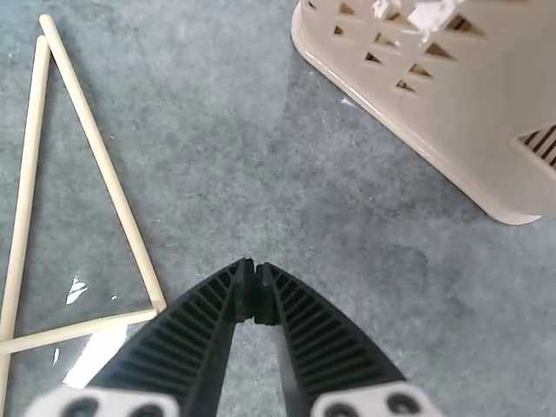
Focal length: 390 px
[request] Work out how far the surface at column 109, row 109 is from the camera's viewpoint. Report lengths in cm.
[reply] roughly 17.8 centimeters
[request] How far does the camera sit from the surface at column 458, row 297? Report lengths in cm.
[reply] roughly 17.8 centimeters
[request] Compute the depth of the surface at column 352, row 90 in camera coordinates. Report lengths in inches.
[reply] roughly 6.9 inches
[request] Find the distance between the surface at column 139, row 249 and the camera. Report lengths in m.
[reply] roughly 0.174 meters
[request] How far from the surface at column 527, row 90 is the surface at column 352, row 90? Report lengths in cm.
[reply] roughly 8.5 centimeters
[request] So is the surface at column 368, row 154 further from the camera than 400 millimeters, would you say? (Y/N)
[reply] N
